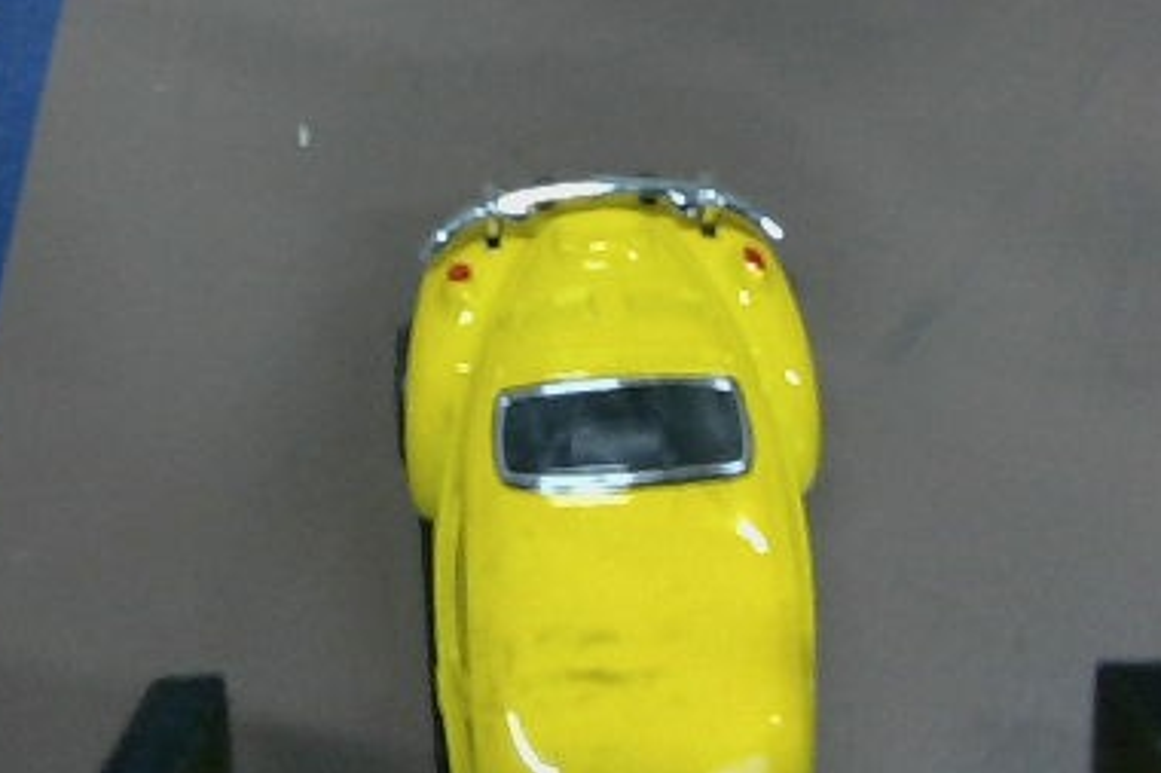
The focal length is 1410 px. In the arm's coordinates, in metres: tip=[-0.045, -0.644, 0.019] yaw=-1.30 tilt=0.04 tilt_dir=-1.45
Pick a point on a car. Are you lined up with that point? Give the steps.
Car: at (606, 355)
Where the gripper would land: (654, 711)
Error right in the image ≈ -0.006 m
Error up in the image ≈ 0.043 m
Image right, in the arm's axes = (cos(yaw), sin(yaw)) = (cos(-1.30), sin(-1.30)) = (0.267, -0.964)
Image up, in the arm's axes = (-sin(yaw), cos(yaw)) = (0.964, 0.267)
Move = error right * image right + error up * image up = -0.006 * (0.267, -0.964) + 0.043 * (0.964, 0.267) = (0.040, 0.017) m
Goal = tip + move = (-0.045, -0.644) + (0.040, 0.017) = (-0.005, -0.627) m
Length of the move = sqrt(0.040^2 + 0.017^2) = 0.043 m
Lined up (within 0.02 m)? 0.043 >= 0.02, so no
